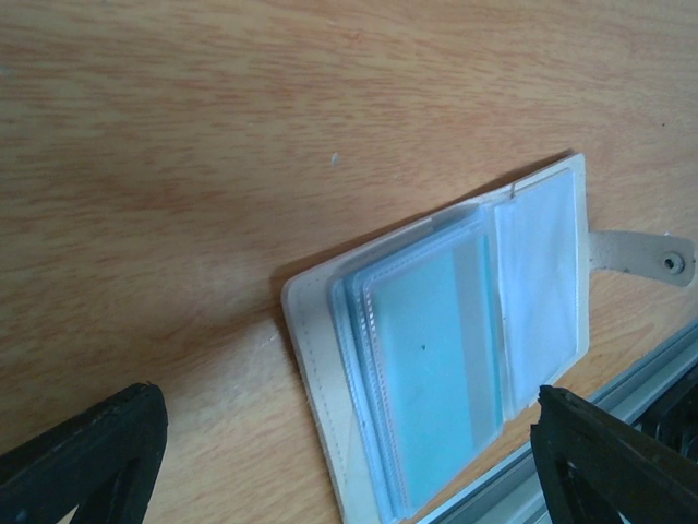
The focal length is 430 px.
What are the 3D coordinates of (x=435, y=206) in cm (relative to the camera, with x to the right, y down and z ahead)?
(3.0, -1.7, 14.4)

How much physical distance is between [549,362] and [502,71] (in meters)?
0.130

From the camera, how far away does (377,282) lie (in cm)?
12.4

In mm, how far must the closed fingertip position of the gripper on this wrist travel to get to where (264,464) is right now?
42

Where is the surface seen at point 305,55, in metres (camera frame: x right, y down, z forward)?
(-0.010, -0.051, 0.106)

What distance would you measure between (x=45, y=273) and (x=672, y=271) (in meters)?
0.224

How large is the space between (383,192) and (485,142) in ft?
0.169

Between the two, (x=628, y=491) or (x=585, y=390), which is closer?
(x=628, y=491)

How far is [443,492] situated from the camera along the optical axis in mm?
176

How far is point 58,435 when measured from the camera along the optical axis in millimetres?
69

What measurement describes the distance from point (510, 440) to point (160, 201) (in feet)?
0.631

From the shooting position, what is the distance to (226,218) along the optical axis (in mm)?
102

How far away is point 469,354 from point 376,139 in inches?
3.35

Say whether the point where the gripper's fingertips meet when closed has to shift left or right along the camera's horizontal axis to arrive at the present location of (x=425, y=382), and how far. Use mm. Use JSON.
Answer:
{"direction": "right", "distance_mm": 26}

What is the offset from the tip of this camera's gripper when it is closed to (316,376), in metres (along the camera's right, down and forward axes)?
(-0.009, -0.001, 0.026)

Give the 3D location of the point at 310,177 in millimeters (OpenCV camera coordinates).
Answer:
(-9, -22, 113)

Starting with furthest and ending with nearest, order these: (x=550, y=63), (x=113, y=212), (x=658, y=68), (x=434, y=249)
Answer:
1. (x=658, y=68)
2. (x=550, y=63)
3. (x=434, y=249)
4. (x=113, y=212)

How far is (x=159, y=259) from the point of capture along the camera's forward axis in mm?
94

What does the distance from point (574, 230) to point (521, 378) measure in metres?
0.071

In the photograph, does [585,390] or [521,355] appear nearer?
[521,355]

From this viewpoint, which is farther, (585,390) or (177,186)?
(585,390)

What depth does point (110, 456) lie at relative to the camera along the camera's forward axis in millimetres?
74

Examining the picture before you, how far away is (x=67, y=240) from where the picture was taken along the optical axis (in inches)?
3.26

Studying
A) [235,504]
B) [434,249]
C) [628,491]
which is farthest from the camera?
[434,249]

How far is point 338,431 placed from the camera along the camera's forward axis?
5.02 inches

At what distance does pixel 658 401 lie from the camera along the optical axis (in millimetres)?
321

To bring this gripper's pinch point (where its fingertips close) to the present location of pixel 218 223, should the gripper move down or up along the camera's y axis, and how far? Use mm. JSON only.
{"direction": "up", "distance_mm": 42}
